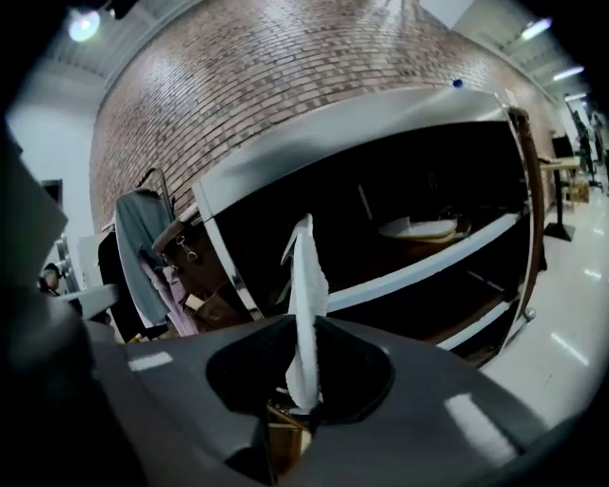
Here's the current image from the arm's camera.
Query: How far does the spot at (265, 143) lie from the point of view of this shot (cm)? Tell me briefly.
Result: From the lens, the spot at (265, 143) is about 19.2 cm away.
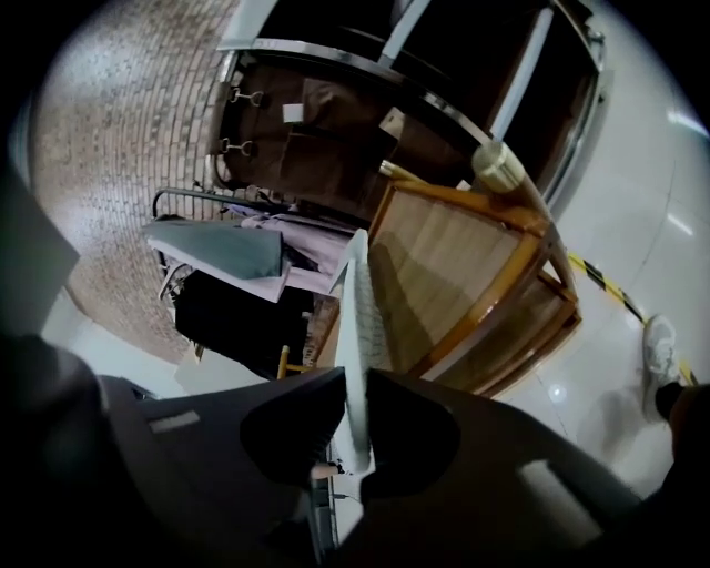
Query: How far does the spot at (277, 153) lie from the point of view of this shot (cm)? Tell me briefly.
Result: From the lens, the spot at (277, 153) is about 27.9 cm away.
